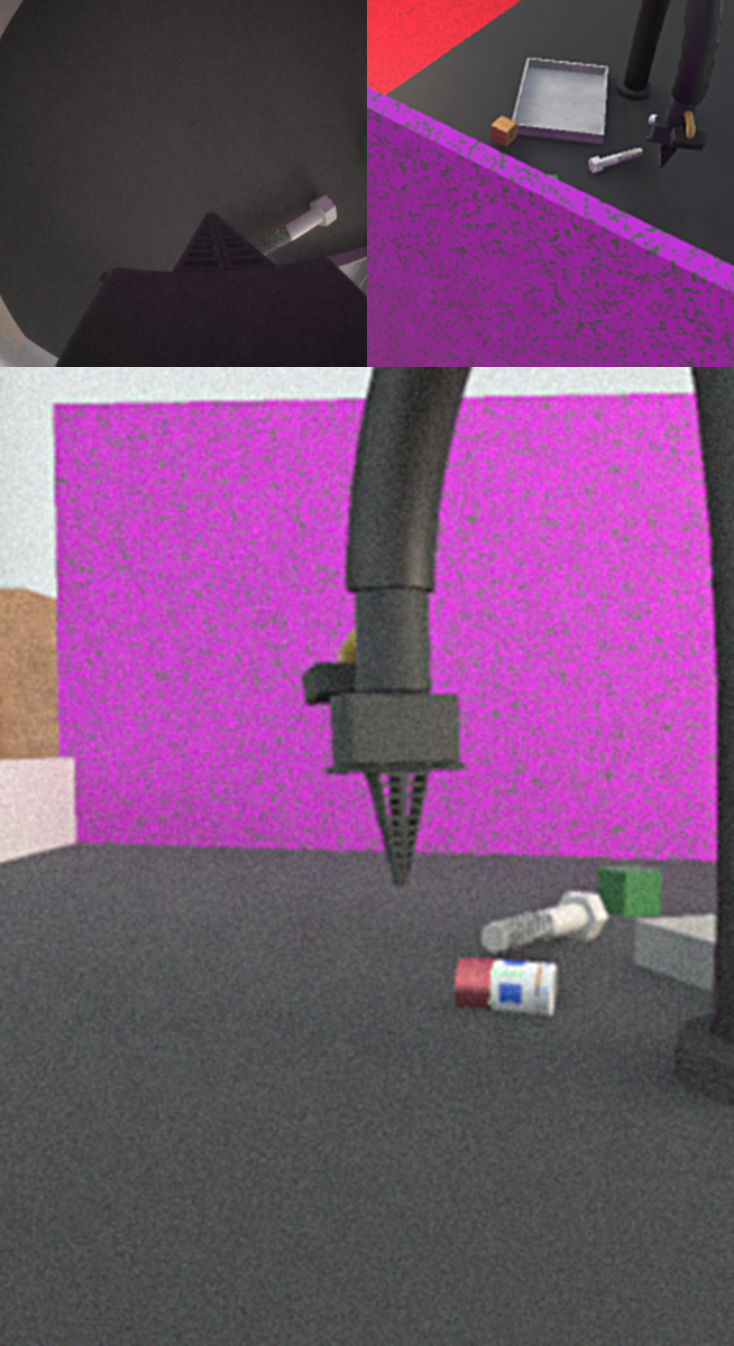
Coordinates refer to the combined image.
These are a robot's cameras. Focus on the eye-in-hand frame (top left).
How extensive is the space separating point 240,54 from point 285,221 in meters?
0.19

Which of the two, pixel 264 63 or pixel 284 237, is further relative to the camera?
pixel 284 237

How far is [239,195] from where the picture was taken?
0.572 ft

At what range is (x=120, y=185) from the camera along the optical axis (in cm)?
17.7

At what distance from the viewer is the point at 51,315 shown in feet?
0.92

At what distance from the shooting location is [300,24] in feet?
0.38

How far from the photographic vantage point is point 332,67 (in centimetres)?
12.7

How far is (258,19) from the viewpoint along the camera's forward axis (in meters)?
0.12

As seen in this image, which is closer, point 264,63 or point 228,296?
point 228,296

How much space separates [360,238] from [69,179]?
0.45m

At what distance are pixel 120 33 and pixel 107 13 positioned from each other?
42mm

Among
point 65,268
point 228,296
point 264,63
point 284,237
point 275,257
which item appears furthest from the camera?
point 65,268

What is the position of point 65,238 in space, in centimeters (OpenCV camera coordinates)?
(-16.4, 7.4, 20.2)

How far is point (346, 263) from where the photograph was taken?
169 millimetres

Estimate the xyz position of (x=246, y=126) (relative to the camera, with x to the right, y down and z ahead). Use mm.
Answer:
(60, -54, 156)

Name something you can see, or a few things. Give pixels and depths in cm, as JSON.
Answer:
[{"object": "bolt", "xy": [300, 225], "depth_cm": 15.7}]

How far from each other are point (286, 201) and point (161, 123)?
15.6cm

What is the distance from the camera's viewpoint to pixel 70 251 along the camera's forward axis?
8.17 inches
